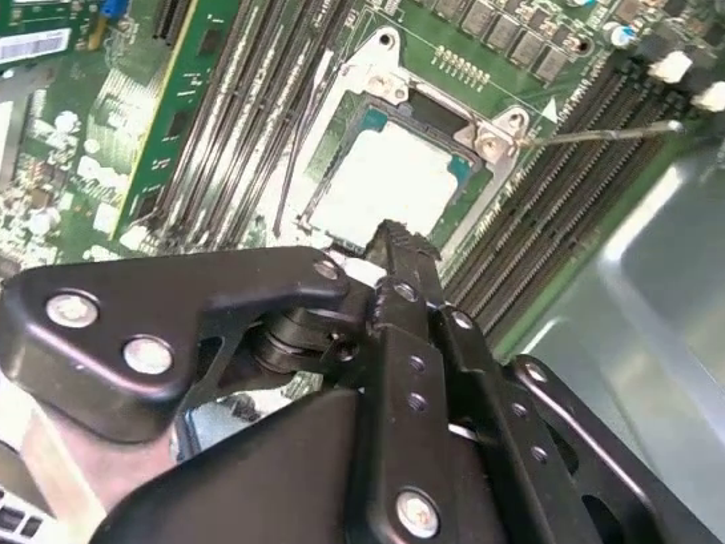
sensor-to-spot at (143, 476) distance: 6.3 cm
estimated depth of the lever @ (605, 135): 20.1 cm
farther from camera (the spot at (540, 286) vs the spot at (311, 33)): The spot at (540, 286)
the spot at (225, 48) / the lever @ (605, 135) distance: 14.4 cm
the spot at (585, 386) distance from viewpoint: 19.8 cm
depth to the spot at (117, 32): 18.9 cm
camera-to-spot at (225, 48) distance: 18.7 cm
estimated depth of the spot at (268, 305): 9.7 cm
